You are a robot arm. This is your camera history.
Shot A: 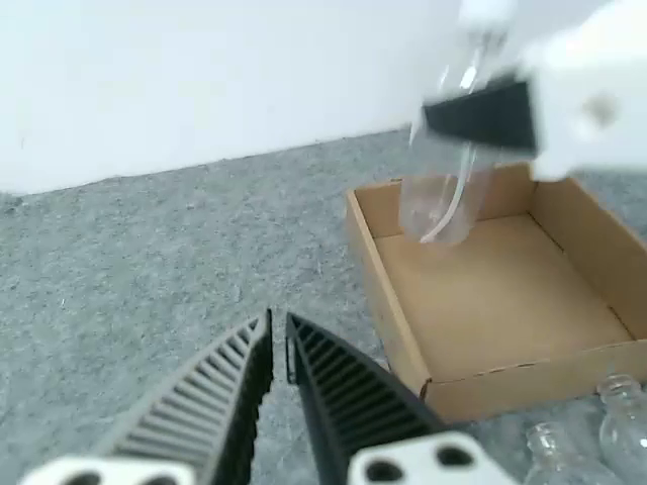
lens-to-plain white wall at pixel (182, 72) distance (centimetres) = 52
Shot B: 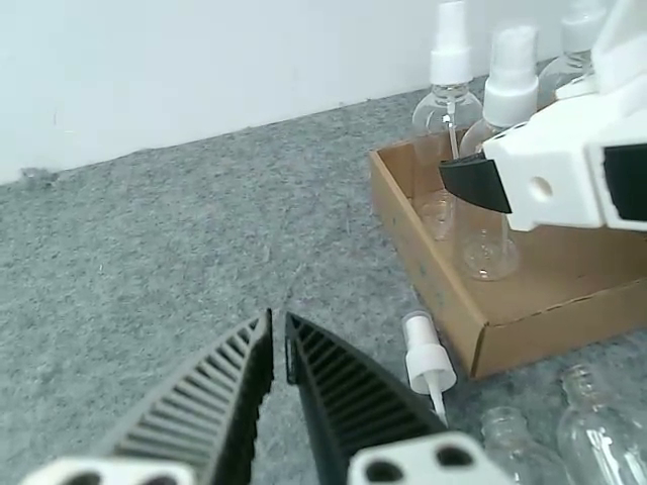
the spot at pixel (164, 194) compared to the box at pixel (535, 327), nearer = box at pixel (535, 327)
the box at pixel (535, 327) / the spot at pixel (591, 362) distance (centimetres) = 5
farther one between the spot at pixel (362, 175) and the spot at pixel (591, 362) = spot at pixel (362, 175)
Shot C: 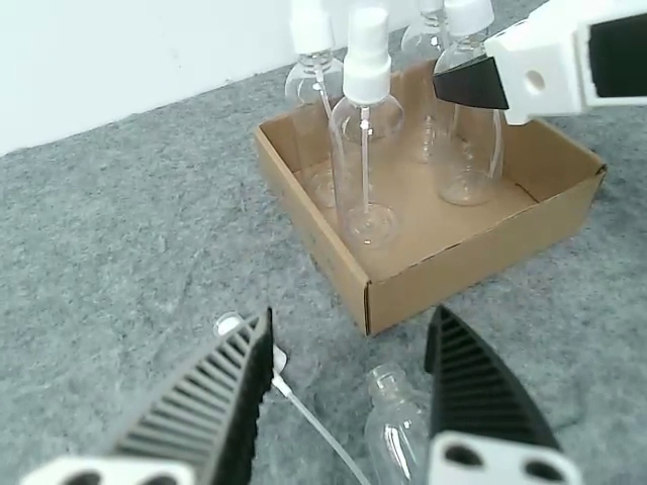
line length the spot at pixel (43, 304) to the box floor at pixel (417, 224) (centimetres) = 24
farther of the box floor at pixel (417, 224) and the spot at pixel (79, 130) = spot at pixel (79, 130)
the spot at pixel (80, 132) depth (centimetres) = 42
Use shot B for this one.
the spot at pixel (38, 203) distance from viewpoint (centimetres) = 38
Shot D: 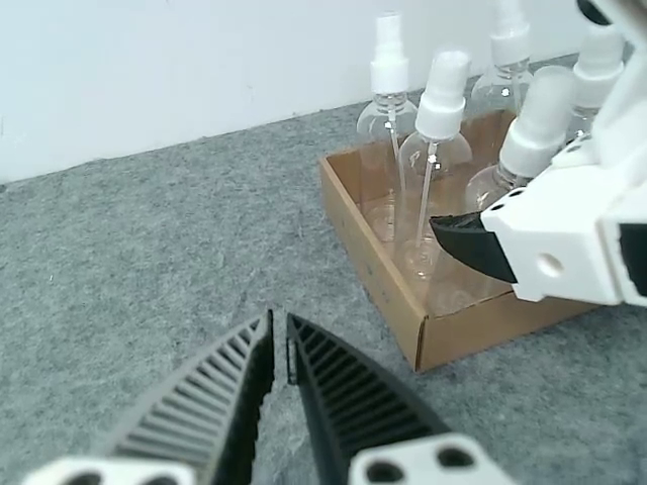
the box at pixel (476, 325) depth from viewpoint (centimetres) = 23
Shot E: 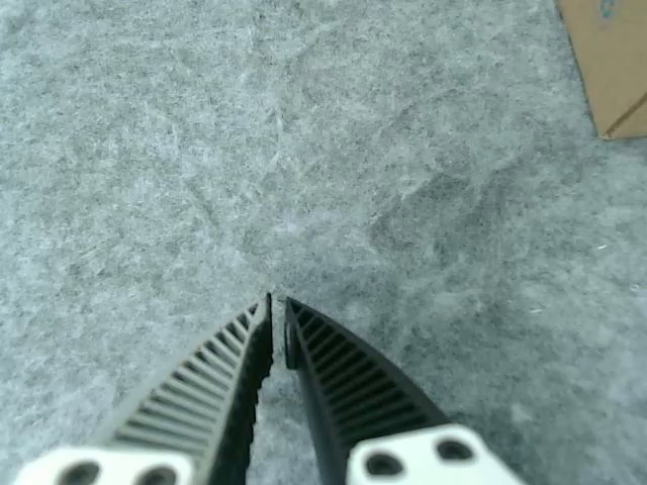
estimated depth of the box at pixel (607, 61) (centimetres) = 16
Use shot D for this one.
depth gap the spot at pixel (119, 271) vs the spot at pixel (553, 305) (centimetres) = 8
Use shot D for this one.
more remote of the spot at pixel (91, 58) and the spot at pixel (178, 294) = spot at pixel (91, 58)
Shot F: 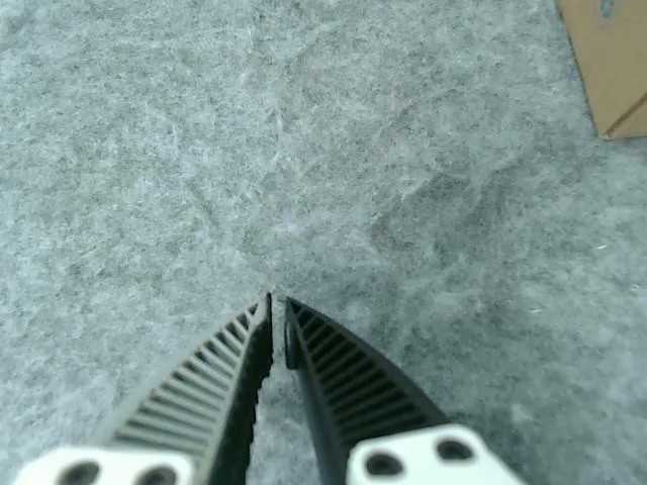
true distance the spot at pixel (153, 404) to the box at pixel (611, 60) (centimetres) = 17
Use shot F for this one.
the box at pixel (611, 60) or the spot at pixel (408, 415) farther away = box at pixel (611, 60)
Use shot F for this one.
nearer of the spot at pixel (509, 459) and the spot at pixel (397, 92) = spot at pixel (509, 459)
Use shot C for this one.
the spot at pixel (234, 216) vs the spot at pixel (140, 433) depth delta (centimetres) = 22
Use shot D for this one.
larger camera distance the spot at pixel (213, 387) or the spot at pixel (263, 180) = spot at pixel (263, 180)
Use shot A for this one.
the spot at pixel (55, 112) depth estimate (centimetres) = 52
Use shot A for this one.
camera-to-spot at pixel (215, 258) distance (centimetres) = 44
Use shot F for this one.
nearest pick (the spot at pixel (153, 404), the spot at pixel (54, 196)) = spot at pixel (153, 404)
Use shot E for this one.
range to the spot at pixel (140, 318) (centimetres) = 15
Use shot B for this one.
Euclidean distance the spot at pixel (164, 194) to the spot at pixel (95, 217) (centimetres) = 6
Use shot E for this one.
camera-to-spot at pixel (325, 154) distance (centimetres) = 17
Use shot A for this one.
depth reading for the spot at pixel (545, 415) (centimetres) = 29
